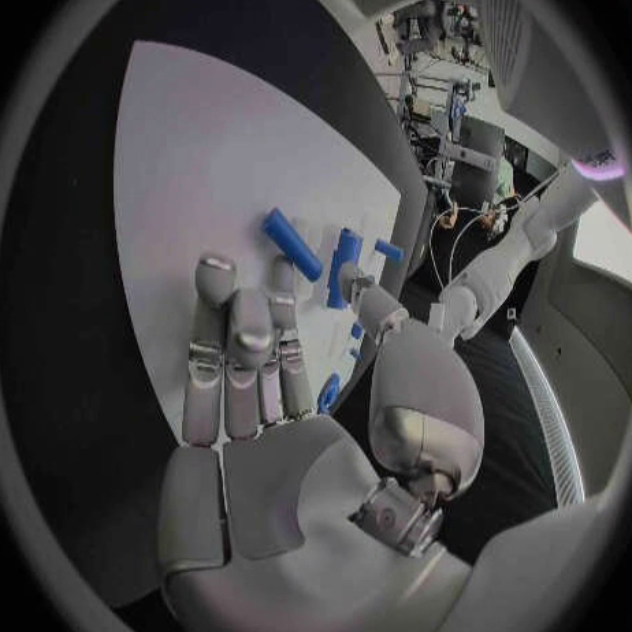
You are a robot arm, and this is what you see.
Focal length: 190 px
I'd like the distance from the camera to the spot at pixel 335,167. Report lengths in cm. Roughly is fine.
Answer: ~14 cm
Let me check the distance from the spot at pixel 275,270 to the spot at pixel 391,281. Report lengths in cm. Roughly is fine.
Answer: ~42 cm
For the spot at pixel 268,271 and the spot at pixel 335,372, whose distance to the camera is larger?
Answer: the spot at pixel 335,372
